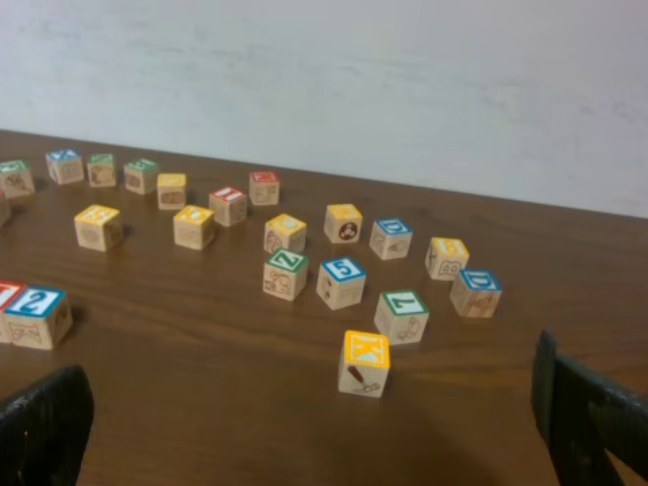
The camera is separated from the point at (211, 411) by 27.2cm.
The distance between the lens and the point at (70, 285) is 35.2cm.
The camera sees the point at (454, 114) at a depth of 58.2cm.
